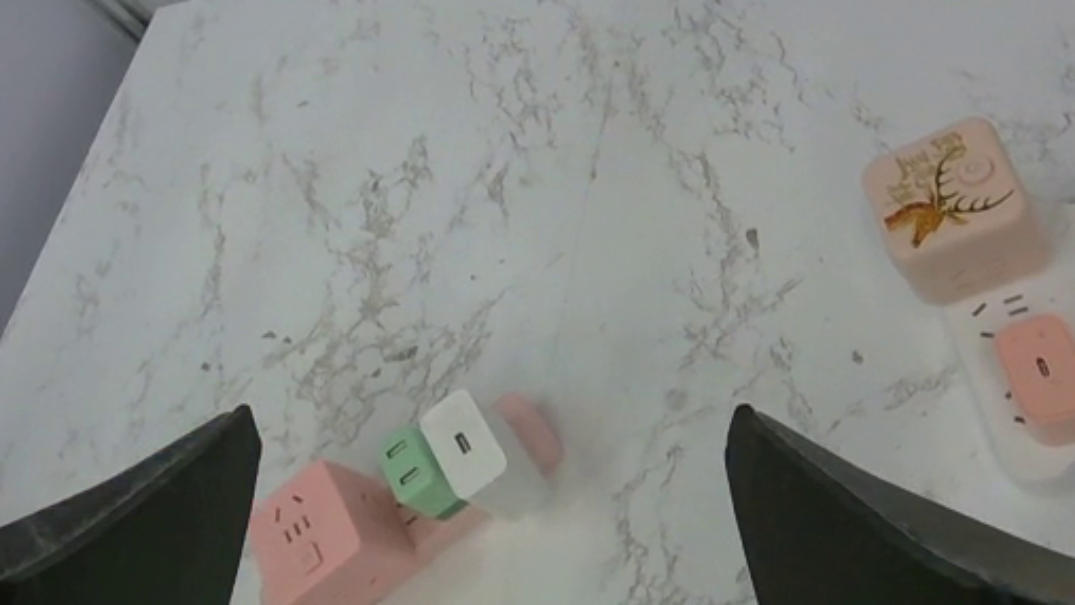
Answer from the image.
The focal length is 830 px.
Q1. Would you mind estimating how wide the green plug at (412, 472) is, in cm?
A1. Probably around 2.7 cm.

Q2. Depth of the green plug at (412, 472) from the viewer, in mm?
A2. 433 mm.

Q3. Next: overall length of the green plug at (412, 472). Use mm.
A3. Maybe 54 mm.

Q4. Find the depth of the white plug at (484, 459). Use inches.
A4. It's about 16.0 in away.

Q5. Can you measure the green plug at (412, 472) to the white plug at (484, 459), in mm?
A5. Estimated: 48 mm.

